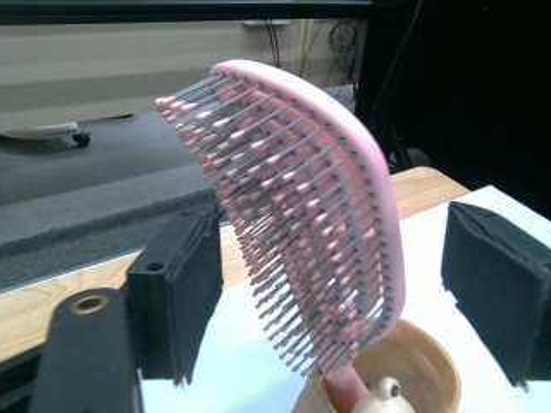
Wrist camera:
Q1. Which has more distance from the camera: the point at x=71, y=52 or the point at x=384, y=105?
A1. point at x=384, y=105

Q2. Which has more distance from the camera: the point at x=517, y=171 or the point at x=99, y=210?
A2. point at x=99, y=210

Q3. Which has more distance from the camera: the point at x=443, y=52 or the point at x=74, y=171?
A3. point at x=74, y=171

